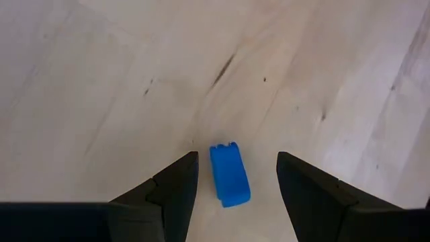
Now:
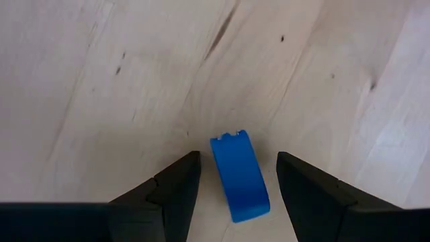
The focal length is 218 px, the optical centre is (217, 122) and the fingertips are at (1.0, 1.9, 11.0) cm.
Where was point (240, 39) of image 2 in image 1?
[236, 77]
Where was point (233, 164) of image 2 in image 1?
[224, 164]
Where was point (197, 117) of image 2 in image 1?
[200, 130]
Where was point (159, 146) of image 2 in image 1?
[172, 150]
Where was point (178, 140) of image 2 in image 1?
[186, 146]
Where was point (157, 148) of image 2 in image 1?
[171, 151]
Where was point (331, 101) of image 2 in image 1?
[293, 125]
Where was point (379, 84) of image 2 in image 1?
[327, 116]
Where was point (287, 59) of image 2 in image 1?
[267, 94]
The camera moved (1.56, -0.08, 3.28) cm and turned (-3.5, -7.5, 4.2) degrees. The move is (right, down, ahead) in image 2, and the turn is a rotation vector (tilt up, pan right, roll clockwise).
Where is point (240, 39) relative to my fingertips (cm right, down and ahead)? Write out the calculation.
In image 1: (236, 77)
Lens distortion: small
Corrected for the turn = (236, 77) rotated by (3.5, 7.5, -4.2) degrees = (262, 59)
Disparity in x = 262 - 240 = 22 px
Pixels from centre = 262 - 217 = 45 px
Depth = (focal length × move right - pixels from centre × move ahead) / disparity = (218 × 1.56 - 45 × 3.28) / 22 = (340.08 - 147.6) / 22 = 192.48 / 22 = 8.7 cm
Right of the camera = (x - centre x) × depth / focal length = (240 - 217) × 8.7 / 218 = 0.9 cm
Down from the camera = (y - centre y) × depth / focal length = (39 - 122) × 8.7 / 218 = -3.3 cm
Offset = (right, down, depth) - fingertips = (0.9, -3.3, 8.7) - (1.0, 1.9, 11.0) = (-0.1, -5.2, -2.3) cm
Between the fingers? no
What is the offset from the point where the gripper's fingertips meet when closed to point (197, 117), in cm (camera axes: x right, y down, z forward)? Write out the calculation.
In image 1: (200, 130)
Lens distortion: small
Corrected for the turn = (200, 130) rotated by (3.5, 7.5, -4.2) degrees = (229, 117)
Disparity in x = 229 - 197 = 32 px
Pixels from centre = 229 - 217 = 12 px
Depth = (focal length × move right - pixels from centre × move ahead) / disparity = (218 × 1.56 - 12 × 3.28) / 32 = (340.08 - 39.36) / 32 = 300.72 / 32 = 9.4 cm
Right of the camera = (x - centre x) × depth / focal length = (197 - 217) × 9.4 / 218 = -0.9 cm
Down from the camera = (y - centre y) × depth / focal length = (117 - 122) × 9.4 / 218 = -0.2 cm
Offset = (right, down, depth) - fingertips = (-0.9, -0.2, 9.4) - (1.0, 1.9, 11.0) = (-1.9, -2.1, -1.6) cm
Between the fingers? no
